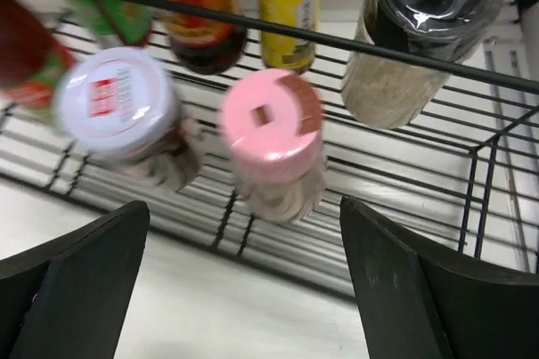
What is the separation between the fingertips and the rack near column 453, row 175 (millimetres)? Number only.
333
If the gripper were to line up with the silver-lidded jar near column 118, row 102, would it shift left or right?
left
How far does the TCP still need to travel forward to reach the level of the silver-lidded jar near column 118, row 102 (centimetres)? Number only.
6.0
